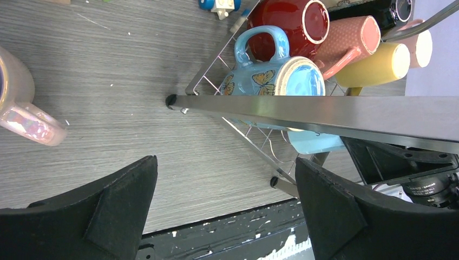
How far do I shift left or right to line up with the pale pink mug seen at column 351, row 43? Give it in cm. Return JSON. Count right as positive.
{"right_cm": 18.0}
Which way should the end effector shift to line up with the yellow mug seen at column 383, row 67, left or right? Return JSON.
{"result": "right"}
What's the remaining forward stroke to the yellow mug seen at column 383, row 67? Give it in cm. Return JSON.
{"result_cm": 25.0}
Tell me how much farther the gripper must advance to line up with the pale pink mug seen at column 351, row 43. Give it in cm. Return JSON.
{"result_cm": 23.3}
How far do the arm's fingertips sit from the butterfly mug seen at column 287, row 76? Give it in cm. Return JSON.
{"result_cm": 13.5}
